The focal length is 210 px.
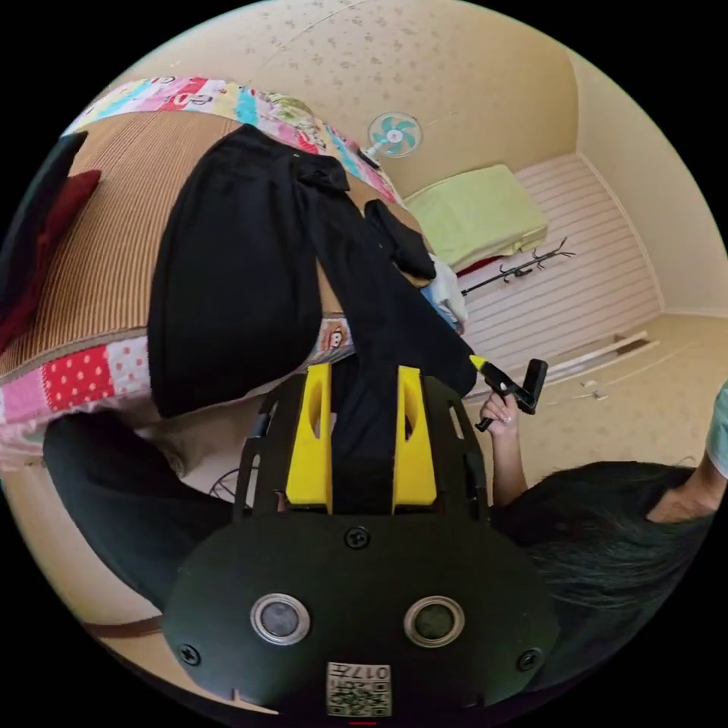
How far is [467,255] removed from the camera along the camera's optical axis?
1.901 meters

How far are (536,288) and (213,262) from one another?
2739mm

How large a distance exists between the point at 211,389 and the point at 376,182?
5.019 ft

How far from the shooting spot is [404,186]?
1.798m

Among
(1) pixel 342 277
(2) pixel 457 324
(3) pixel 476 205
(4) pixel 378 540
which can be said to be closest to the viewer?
(4) pixel 378 540

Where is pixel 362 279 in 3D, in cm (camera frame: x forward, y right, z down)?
(52.7, -1.2, -24.0)

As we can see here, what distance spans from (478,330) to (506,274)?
2.390 feet

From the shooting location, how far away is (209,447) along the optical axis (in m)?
0.700

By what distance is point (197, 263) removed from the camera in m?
0.230

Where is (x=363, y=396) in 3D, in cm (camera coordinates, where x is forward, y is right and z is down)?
(53.8, -0.9, 6.3)

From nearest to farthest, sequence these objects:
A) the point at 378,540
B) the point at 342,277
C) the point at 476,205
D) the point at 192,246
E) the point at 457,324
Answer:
the point at 378,540, the point at 192,246, the point at 342,277, the point at 457,324, the point at 476,205

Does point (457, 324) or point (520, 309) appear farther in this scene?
point (520, 309)

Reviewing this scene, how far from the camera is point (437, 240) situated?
1983mm

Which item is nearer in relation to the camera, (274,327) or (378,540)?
(378,540)

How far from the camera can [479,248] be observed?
1804 millimetres

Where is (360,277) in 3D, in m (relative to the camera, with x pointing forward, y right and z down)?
(0.525, -0.018, -0.243)

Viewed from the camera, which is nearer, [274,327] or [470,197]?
[274,327]

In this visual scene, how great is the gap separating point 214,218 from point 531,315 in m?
2.707

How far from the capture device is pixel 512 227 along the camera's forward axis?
157.1 cm

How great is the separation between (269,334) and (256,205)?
28.9 cm

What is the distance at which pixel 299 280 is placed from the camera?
381 mm

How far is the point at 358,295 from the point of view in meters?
0.512

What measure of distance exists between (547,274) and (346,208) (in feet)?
7.851
